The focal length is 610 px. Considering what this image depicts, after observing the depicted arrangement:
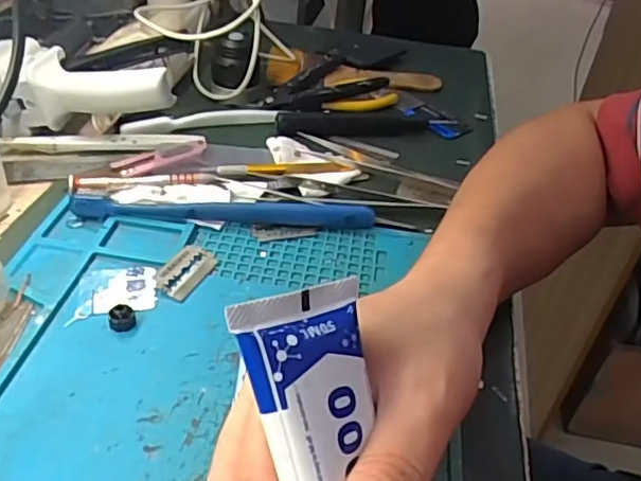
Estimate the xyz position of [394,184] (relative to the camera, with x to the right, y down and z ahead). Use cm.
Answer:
(5.3, -4.0, 43.9)

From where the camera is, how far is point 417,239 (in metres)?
0.390

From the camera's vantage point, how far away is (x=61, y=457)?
25.5 centimetres

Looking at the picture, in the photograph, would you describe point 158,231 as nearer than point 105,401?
No

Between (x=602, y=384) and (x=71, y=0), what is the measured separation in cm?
100.8

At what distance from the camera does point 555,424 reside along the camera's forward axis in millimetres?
1162

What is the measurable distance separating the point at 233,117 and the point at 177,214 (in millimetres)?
138

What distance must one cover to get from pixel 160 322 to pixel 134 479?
0.290ft

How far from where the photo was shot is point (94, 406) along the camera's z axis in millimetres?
275

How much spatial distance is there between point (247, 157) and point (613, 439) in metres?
1.018

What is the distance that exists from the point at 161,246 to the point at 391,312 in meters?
0.194

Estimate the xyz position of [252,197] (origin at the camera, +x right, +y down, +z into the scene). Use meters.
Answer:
(-0.045, -0.028, 0.406)

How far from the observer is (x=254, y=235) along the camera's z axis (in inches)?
14.87

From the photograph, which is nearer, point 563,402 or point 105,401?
point 105,401

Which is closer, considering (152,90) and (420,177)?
(152,90)

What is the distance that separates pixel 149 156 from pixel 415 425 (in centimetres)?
30.9

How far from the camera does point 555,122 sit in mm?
391

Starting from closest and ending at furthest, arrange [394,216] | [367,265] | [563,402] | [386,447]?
1. [386,447]
2. [367,265]
3. [394,216]
4. [563,402]

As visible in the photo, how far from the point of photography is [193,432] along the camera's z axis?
0.269m

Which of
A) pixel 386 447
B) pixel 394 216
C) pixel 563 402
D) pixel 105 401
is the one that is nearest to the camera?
pixel 386 447

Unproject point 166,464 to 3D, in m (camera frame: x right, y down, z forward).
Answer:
(-0.064, 0.094, 0.257)

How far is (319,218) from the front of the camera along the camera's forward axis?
15.17 inches

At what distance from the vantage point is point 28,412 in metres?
0.269
